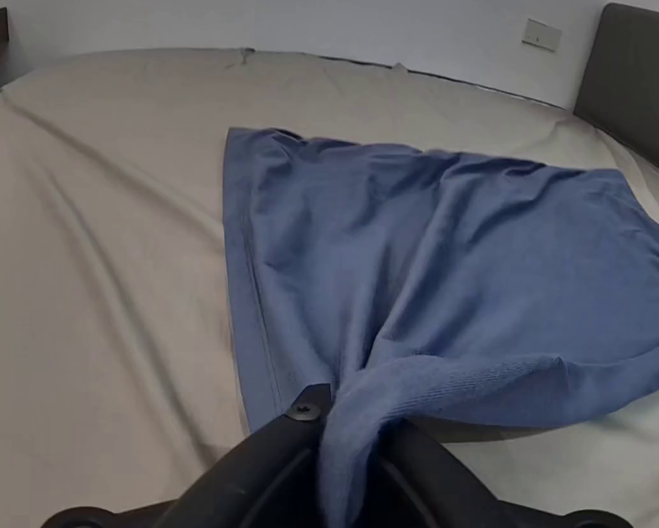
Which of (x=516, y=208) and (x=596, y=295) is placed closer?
(x=596, y=295)

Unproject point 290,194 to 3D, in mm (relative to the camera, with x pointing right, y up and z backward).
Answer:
(-38, 67, -347)

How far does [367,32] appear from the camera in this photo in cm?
102.3

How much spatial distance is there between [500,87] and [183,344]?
1.398 m

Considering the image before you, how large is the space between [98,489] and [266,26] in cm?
121.3

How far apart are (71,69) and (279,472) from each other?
1.152m

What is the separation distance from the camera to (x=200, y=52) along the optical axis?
0.939 metres

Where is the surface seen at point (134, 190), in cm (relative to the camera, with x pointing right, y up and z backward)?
(-21.2, 7.6, -35.3)

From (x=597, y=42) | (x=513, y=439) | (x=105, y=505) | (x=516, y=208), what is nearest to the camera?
(x=105, y=505)

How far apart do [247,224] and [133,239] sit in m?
0.105

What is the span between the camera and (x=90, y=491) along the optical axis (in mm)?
144

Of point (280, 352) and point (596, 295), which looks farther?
point (596, 295)

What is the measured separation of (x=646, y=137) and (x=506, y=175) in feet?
3.224

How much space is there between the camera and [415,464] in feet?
0.234

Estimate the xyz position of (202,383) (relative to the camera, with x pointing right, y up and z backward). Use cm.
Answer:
(-7.8, -7.4, -20.9)

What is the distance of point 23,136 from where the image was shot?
1.403ft

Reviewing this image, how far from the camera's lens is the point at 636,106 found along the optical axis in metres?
0.867

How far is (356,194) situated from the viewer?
1.162ft

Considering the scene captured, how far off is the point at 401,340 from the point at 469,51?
4.103 ft

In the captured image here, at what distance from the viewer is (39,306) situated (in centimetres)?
22.3

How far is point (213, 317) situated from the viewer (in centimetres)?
24.9

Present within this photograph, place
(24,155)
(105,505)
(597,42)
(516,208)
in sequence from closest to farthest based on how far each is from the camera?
(105,505)
(516,208)
(24,155)
(597,42)

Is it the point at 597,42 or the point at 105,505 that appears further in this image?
the point at 597,42
